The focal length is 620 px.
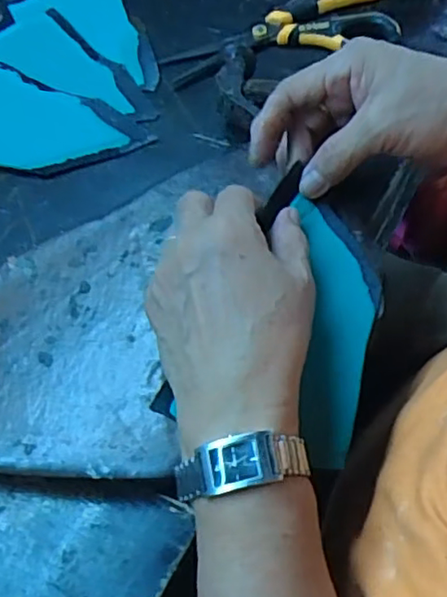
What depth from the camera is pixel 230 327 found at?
10.85 inches

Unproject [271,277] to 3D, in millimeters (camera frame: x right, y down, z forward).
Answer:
(22, -9, 284)

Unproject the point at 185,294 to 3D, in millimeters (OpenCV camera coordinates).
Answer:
(-18, -1, 289)

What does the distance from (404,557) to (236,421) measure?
0.325 ft

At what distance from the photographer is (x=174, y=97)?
1.582 feet

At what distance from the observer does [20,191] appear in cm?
43.7

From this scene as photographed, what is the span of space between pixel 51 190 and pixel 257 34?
20.8cm

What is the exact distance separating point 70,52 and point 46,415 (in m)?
0.326

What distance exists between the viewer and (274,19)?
20.08 inches

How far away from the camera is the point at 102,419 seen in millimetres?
307

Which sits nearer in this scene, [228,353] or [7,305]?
[228,353]

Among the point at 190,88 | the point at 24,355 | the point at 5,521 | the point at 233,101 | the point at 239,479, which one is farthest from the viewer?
the point at 190,88

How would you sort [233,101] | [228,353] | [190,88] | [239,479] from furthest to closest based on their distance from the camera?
1. [190,88]
2. [233,101]
3. [228,353]
4. [239,479]

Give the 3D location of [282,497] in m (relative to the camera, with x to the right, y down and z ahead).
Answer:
(0.024, 0.080, 0.244)

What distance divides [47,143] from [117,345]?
0.633 ft

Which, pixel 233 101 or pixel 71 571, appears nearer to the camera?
pixel 71 571

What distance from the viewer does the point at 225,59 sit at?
46.2cm

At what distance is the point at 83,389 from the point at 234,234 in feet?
0.371

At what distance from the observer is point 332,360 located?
1.054ft

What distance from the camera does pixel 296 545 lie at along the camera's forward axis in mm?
240

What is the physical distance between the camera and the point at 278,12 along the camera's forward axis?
50.8 centimetres

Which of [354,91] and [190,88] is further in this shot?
[190,88]

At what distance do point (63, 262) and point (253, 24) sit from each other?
0.878ft
